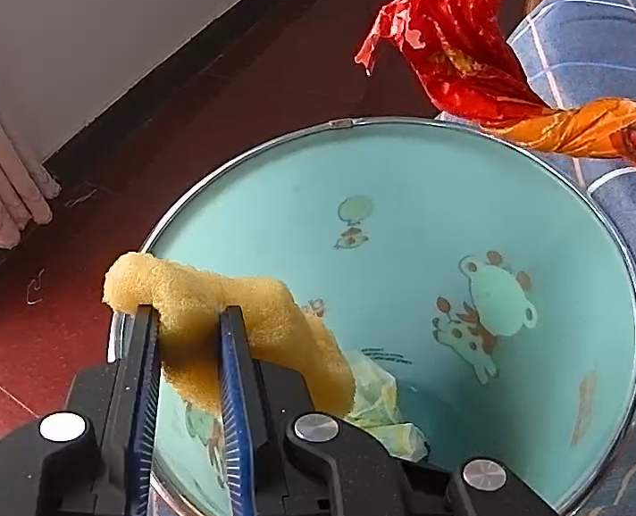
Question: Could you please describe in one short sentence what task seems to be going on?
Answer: The gripper seems to be dropping a yellow sponge-like item into a teal bin.

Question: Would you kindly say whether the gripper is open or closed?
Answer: Closed around an object

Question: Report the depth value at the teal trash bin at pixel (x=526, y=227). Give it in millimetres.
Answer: 278 millimeters

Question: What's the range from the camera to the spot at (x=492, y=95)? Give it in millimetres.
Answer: 164 millimeters

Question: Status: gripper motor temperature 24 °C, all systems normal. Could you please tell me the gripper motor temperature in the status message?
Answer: The gripper motor temperature is 24 °C.

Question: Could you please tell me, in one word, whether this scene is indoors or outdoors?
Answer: Indoors

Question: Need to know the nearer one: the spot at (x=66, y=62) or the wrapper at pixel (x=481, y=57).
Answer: the wrapper at pixel (x=481, y=57)

